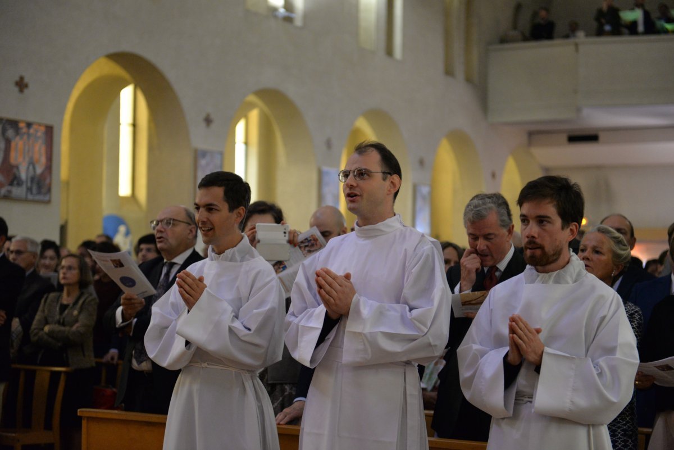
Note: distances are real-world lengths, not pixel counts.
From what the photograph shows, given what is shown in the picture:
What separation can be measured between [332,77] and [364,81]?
1.07m

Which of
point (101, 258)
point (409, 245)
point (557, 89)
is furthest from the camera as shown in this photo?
point (557, 89)

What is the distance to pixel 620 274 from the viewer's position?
5.36 m

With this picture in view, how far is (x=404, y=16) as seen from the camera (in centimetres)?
1769

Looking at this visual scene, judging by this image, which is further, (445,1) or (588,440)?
(445,1)

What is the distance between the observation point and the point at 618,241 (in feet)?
15.5

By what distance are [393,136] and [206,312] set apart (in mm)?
14134

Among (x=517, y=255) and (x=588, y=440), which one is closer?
(x=588, y=440)

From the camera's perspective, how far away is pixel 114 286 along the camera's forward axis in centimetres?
859

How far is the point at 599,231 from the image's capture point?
188 inches

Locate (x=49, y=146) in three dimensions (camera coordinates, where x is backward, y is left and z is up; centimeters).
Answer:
(-1029, 342, 93)

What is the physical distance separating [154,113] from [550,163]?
14064 millimetres

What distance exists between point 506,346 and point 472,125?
17376 millimetres

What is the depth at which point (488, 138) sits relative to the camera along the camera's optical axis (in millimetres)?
21016

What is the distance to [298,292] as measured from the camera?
12.5 ft

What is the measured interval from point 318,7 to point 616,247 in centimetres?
1123

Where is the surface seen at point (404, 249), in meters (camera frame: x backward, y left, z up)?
(-3.67, -0.29, -0.10)

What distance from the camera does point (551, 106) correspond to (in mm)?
19969

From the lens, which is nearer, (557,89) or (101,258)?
(101,258)

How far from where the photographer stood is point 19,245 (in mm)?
8070

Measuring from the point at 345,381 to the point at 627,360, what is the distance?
1.13 meters

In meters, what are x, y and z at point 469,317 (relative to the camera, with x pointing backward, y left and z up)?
(-4.06, -0.62, -0.43)

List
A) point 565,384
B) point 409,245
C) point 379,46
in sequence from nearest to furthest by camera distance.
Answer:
point 565,384 → point 409,245 → point 379,46
